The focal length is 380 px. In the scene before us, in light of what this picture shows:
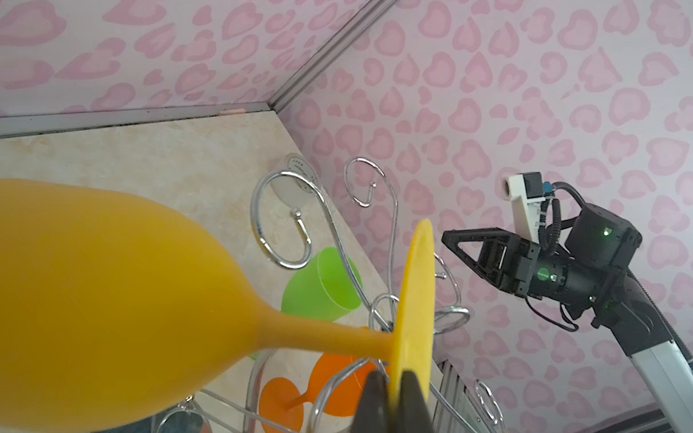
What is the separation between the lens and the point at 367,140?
90.6 cm

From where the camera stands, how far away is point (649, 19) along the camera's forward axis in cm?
62.7

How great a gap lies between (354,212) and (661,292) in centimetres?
68.6

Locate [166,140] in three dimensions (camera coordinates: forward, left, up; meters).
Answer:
(0.626, 0.276, 0.115)

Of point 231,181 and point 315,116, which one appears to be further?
point 315,116

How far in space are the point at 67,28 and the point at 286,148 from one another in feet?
1.552

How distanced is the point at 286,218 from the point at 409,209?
0.311 metres

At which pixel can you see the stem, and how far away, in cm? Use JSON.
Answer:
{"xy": [324, 335], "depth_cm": 11.2}

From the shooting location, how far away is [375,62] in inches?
33.22

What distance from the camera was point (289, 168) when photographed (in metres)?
0.771

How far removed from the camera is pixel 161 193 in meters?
0.576

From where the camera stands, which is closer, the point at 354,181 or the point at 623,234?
the point at 623,234

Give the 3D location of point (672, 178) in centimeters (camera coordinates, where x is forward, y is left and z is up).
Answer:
(68.7, -64.3, 6.9)

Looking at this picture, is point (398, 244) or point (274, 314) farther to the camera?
point (398, 244)

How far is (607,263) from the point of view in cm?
45.5

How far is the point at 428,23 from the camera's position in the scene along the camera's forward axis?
0.776 meters

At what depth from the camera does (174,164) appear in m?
0.618

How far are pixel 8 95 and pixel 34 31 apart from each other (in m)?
0.098
